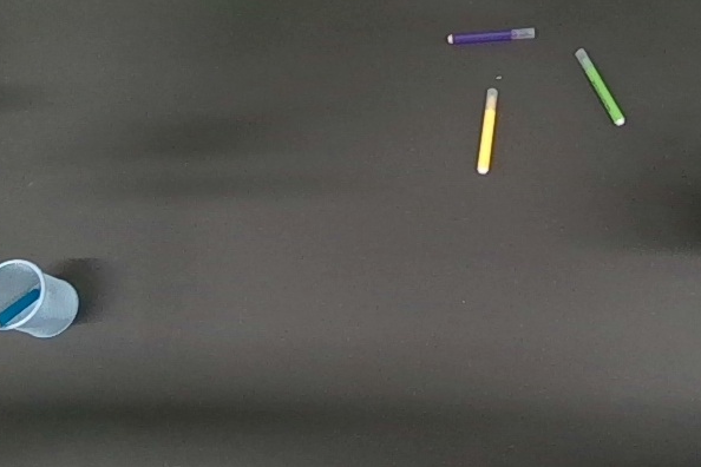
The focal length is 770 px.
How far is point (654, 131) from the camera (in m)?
1.116
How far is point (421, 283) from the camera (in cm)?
105.4
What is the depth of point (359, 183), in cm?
110.9
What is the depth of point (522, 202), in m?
1.088
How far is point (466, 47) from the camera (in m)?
1.174
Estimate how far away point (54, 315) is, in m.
1.042
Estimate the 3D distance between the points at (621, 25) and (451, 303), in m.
0.496
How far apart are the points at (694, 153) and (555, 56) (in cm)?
24.9
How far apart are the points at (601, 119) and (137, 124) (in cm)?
69.0
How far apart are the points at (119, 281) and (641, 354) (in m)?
0.715
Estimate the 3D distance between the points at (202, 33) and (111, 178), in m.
0.263
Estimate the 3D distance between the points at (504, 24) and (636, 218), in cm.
36.0
